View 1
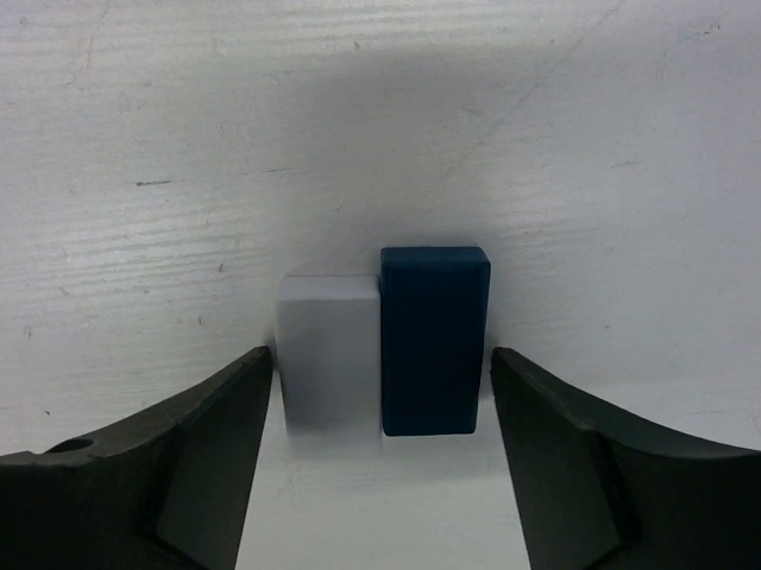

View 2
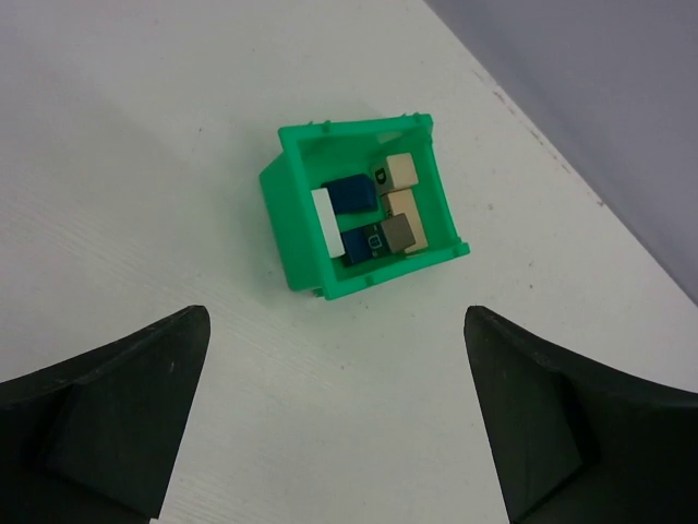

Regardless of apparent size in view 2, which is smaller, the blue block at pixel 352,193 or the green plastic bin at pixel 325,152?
The blue block.
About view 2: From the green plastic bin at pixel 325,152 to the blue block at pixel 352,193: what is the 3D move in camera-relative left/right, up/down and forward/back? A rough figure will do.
Right: 2 cm, down: 3 cm, forward: 2 cm.
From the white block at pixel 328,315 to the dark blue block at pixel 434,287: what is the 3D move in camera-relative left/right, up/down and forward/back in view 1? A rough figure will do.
Right: 3 cm, up: 1 cm, back: 0 cm.
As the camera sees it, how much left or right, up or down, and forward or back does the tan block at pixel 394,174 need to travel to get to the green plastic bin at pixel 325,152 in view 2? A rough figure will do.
Left: 6 cm, up: 1 cm, back: 4 cm.
